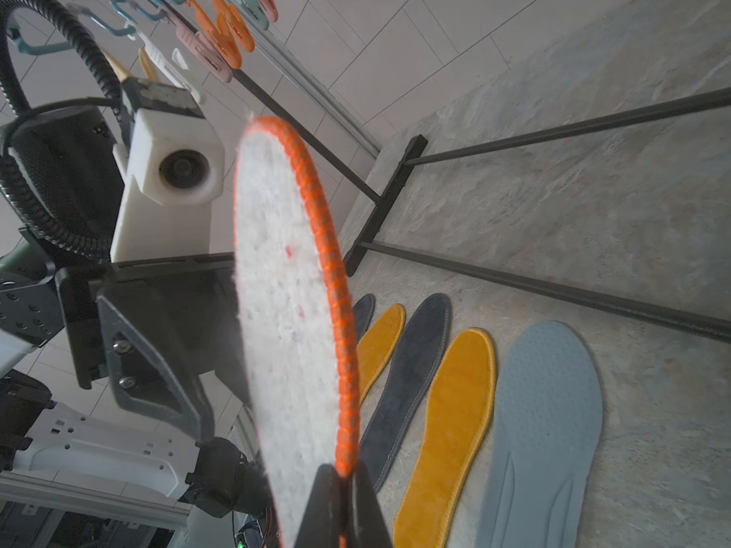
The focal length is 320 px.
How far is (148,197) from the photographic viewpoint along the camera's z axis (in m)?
0.153

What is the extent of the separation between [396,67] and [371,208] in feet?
0.911

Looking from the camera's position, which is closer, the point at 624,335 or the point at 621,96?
the point at 624,335

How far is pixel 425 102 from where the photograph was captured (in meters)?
0.754

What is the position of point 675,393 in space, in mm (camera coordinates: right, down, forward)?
(213, 78, 234)

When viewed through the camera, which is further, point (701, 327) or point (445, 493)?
point (445, 493)

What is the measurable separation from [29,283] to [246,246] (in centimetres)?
20.4

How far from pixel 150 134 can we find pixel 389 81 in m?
0.717

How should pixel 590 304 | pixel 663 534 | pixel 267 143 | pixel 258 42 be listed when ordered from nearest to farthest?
pixel 267 143
pixel 663 534
pixel 590 304
pixel 258 42

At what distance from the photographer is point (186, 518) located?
71.4 centimetres

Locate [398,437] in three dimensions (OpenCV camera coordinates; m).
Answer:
(0.039, 0.189, 0.384)

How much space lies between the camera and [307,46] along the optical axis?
2.521ft

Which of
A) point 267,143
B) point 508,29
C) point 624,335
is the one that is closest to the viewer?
point 267,143

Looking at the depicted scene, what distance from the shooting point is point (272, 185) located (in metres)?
0.104

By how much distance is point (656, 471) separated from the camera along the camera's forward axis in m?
0.220

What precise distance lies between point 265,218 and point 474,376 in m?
0.306

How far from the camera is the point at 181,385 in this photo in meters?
0.137

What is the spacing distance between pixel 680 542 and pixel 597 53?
0.501m

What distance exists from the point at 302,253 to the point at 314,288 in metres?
0.011

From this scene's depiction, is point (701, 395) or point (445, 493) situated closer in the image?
point (701, 395)

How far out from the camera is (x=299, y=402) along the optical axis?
0.351 ft

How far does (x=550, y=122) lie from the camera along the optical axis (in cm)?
46.0

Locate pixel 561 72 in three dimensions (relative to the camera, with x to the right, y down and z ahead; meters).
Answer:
(0.273, -0.262, 0.490)
